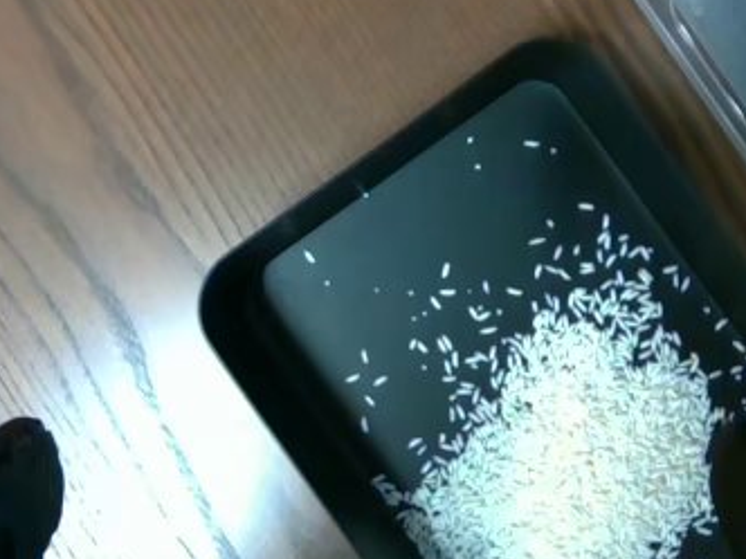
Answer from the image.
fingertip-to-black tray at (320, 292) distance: 9.1 inches
